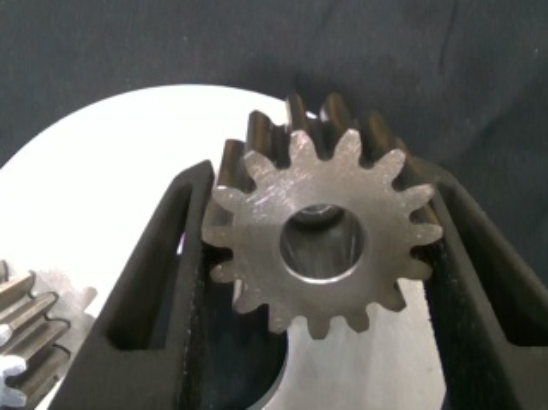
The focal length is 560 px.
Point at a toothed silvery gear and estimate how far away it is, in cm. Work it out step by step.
Position in the image: (311, 223)
Opposite edges: (226, 153), (401, 296)
Size in the image = sqrt((401 - 226)^2 + (296 - 153)^2) = 226 px
Actual size: about 4.0 cm
Depth = focal length * actual size / size in the image = 560 * 4.0 / 226 = 9.9 cm
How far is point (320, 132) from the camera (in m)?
0.10
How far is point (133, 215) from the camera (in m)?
0.14
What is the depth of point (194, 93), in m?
0.14
